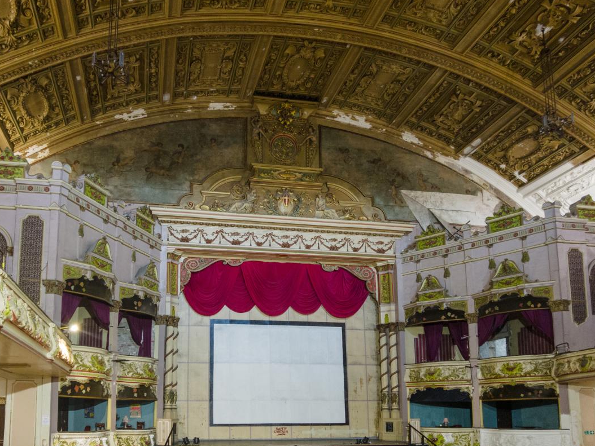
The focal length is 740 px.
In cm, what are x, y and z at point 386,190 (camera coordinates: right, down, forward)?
(328, -119, 2734)

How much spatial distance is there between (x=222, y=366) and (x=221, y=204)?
550cm

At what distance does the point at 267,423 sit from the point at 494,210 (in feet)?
37.6

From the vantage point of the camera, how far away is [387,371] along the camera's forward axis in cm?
2579

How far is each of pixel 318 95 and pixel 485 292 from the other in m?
9.11

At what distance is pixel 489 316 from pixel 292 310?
7.03 metres

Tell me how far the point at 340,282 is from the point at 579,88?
33.9ft

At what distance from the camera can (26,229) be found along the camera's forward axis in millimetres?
18384

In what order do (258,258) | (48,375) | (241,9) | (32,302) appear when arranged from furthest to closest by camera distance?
(258,258)
(241,9)
(48,375)
(32,302)

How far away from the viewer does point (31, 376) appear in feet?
58.3

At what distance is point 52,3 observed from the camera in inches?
760

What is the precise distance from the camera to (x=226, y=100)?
26.1 meters

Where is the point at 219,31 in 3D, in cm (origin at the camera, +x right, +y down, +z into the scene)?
(-234, -578, 2246)

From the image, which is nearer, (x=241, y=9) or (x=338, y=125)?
(x=241, y=9)

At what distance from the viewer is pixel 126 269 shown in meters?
21.7

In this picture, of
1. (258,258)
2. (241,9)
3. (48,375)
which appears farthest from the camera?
(258,258)

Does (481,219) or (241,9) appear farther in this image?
(481,219)

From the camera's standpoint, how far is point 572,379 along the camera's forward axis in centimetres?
2031

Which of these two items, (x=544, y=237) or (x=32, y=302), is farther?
(x=544, y=237)

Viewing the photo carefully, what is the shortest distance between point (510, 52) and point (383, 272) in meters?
8.71

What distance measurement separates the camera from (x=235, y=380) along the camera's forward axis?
25113 millimetres

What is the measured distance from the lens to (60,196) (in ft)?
61.7

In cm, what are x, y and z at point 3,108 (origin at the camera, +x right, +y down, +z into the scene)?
(-868, -339, 2203)
